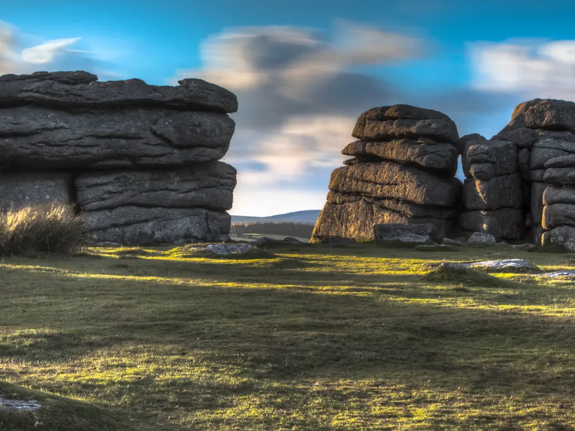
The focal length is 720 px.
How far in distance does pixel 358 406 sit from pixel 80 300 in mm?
8437

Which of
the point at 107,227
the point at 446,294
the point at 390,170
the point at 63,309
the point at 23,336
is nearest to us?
the point at 23,336

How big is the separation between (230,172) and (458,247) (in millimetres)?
14372

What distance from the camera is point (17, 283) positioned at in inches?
677

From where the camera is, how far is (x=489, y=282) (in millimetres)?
19052

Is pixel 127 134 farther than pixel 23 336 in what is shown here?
Yes

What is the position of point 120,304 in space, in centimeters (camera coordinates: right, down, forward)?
(-347, 185, 1486)

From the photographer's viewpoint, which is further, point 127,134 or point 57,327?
point 127,134

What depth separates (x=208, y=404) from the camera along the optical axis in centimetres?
844

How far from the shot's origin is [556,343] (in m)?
12.3

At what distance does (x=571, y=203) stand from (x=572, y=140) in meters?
7.58

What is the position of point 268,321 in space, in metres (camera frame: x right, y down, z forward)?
(-0.35, 1.96, 13.36)

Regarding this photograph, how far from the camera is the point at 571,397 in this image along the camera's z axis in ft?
30.9

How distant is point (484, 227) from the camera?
42.1m

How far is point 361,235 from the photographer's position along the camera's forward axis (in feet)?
149

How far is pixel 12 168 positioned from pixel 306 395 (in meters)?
33.2

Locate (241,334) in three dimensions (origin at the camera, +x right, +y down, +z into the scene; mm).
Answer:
(-780, 2023, 12296)

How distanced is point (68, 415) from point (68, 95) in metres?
33.1

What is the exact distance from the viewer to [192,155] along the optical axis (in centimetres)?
3968

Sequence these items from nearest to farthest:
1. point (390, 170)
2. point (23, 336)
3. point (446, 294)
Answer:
point (23, 336) < point (446, 294) < point (390, 170)

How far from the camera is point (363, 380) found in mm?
9969

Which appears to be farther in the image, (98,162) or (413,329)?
(98,162)

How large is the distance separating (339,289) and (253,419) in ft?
33.9
